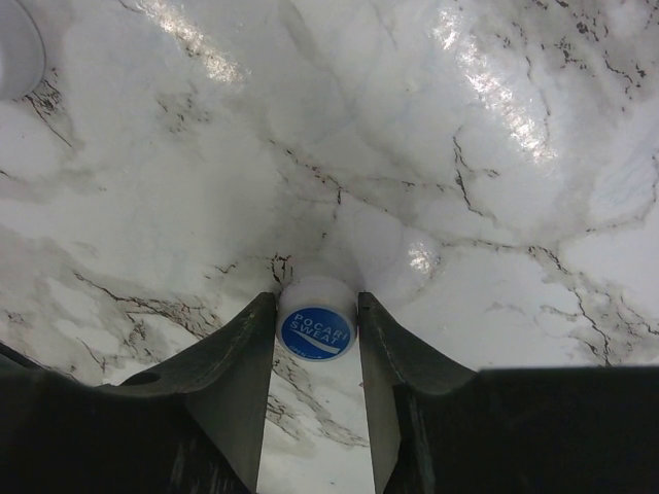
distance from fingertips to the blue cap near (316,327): 12 millimeters
